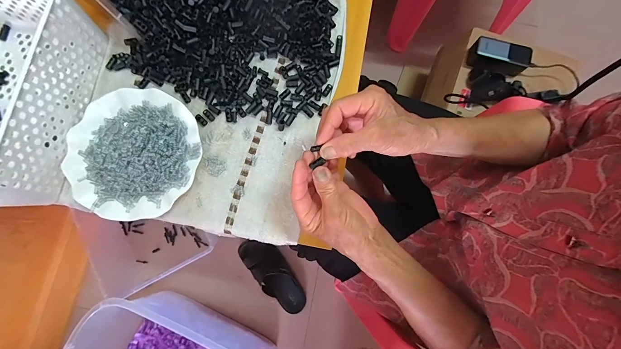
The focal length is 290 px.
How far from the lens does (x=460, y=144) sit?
0.347m

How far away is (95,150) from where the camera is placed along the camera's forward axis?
0.394 m

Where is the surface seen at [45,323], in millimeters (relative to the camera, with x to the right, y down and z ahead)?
(-712, 401, 767)

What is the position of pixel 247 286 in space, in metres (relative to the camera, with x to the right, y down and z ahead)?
(-0.191, 0.340, 0.867)

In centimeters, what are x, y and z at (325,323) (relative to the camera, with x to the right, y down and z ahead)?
(4.7, 46.4, 89.1)

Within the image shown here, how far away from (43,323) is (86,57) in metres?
0.776

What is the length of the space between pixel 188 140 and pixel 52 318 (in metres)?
0.795

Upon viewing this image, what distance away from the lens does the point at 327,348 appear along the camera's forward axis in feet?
2.800

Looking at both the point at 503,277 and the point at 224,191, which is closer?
the point at 503,277

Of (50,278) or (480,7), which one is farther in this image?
(480,7)

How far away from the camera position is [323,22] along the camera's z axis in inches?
17.32

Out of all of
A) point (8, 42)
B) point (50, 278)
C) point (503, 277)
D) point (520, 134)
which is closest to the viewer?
point (503, 277)

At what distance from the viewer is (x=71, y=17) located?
37.0 cm

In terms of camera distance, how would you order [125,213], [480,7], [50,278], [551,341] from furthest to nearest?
[480,7] > [50,278] > [125,213] > [551,341]

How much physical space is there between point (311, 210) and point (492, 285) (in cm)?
20.7

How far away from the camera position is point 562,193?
0.955 feet

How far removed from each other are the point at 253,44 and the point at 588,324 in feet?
1.594

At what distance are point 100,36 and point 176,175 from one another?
24.6 centimetres

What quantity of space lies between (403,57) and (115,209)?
94.9cm

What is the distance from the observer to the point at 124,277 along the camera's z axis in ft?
2.690

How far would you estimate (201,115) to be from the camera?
1.389 feet

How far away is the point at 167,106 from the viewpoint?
0.409m

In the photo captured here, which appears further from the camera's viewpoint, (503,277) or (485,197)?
(485,197)
